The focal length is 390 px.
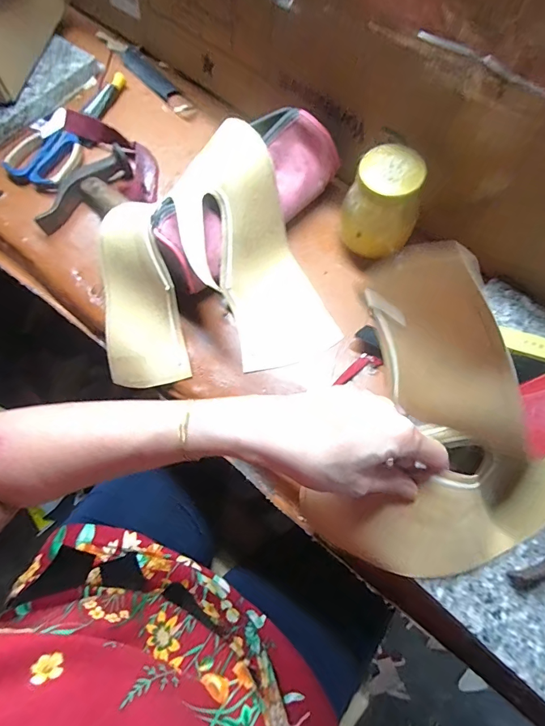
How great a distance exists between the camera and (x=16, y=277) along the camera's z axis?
1.420 ft

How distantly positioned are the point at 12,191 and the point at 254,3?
32.2 centimetres

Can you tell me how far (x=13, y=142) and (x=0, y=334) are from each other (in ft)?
2.047

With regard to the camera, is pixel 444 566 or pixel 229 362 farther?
pixel 229 362

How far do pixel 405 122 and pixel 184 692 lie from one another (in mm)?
453

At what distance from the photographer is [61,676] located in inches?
7.83

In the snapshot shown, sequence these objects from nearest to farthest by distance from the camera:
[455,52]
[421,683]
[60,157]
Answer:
[455,52], [60,157], [421,683]

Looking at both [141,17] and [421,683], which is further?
[421,683]

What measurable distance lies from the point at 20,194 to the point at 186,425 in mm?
393

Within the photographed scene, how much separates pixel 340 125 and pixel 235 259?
7.04 inches

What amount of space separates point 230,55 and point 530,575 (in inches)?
22.07

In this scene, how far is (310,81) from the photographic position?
1.277 feet

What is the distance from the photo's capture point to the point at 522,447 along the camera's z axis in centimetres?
23.9

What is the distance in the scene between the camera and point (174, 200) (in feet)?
1.132

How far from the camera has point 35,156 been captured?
1.469ft

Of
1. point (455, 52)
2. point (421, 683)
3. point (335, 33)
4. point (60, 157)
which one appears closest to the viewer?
point (455, 52)

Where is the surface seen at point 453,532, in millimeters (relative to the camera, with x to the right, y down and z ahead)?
(127, 119, 272)

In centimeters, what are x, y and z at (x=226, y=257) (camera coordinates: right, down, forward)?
(-4.4, -10.1, 37.2)

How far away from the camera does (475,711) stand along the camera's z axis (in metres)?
0.751

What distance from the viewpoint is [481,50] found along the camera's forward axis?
0.255 metres

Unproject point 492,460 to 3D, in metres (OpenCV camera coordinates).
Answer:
(0.174, 0.077, 0.306)

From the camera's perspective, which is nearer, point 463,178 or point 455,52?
point 455,52

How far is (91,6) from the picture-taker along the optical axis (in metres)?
0.519
